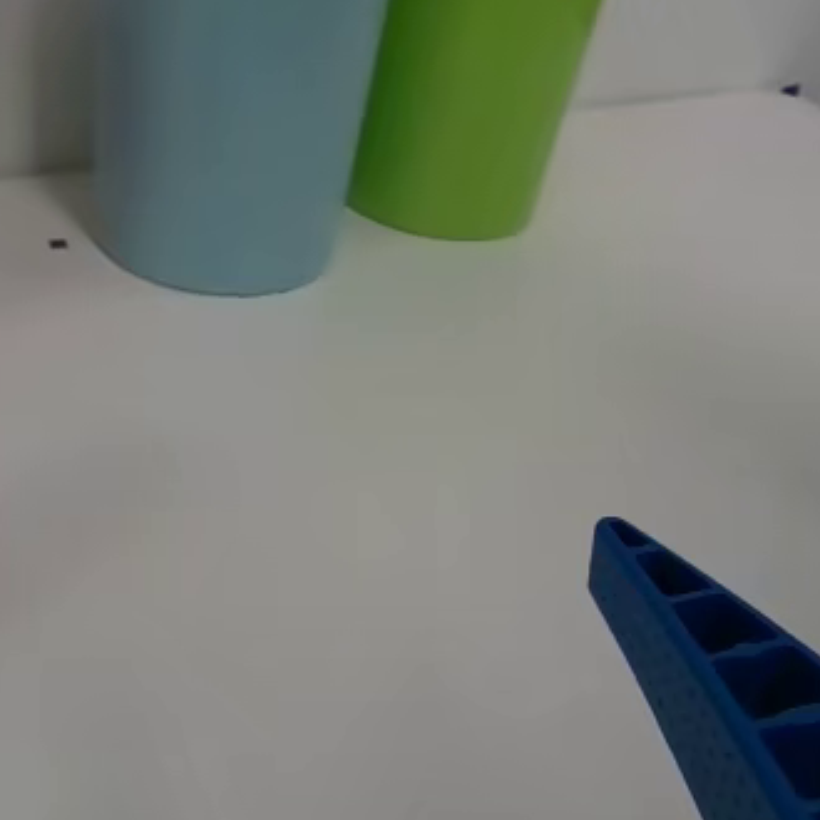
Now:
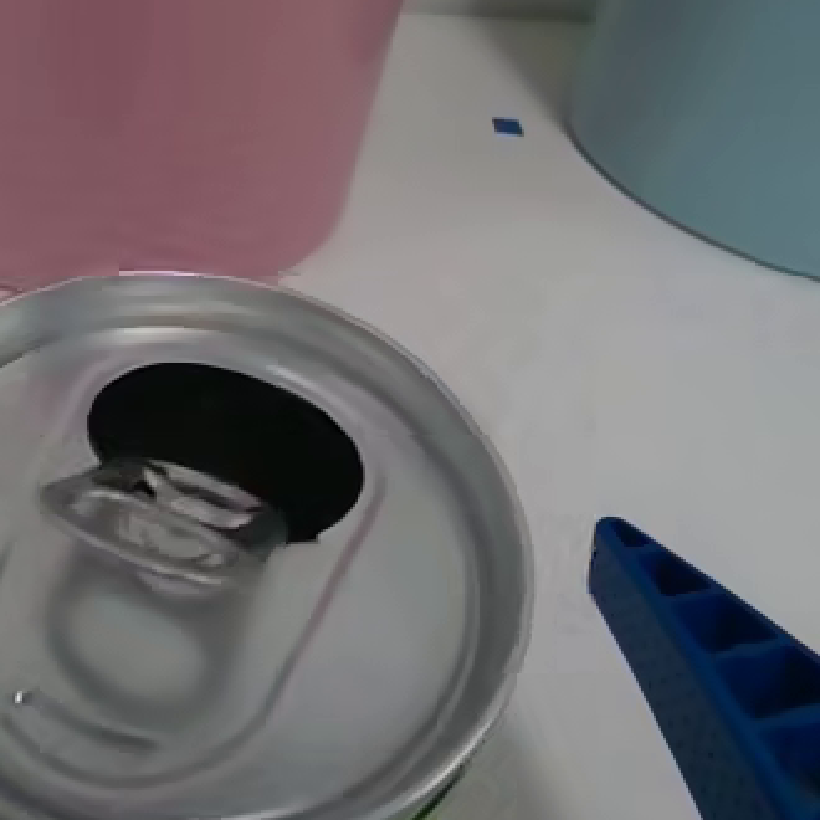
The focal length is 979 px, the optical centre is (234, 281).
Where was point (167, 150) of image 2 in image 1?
out of view
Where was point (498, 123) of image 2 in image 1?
[52, 242]
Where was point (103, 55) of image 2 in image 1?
out of view
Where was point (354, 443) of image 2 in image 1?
out of view
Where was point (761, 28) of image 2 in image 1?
[157, 174]
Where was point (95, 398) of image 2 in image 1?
out of view
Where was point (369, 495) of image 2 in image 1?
out of view
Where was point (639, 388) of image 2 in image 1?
[125, 368]
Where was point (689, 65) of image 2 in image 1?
[133, 196]
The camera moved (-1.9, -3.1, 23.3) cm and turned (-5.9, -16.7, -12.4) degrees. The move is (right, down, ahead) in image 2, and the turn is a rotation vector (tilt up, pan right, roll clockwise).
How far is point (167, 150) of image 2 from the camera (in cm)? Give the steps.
In image 1: out of view, so can't triangulate
Depth by eye ≈ 21.6 cm
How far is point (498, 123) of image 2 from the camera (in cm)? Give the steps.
In image 1: (52, 242)
Lens distortion: small
With the camera's turn undone = (52, 242) rotated by (5.9, 16.7, 12.4) degrees = (361, 134)
Shift in x = 361 - 498 = -137 px
Pixels from centre = 361 - 234 = 127 px
Depth = (focal length × move right - pixels from centre × move ahead) / shift = (979 × (-1.9) - 127 × 23.3) / (-137) = (-1860.1 - 2959.1) / (-137) = -4819.2 / (-137) = 35.2 cm
